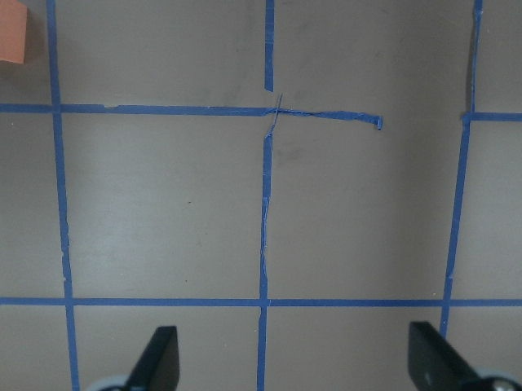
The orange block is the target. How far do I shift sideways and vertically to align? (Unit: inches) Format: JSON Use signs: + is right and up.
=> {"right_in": -10.9, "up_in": 8.7}
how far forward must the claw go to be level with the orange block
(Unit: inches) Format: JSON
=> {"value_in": 10.4}
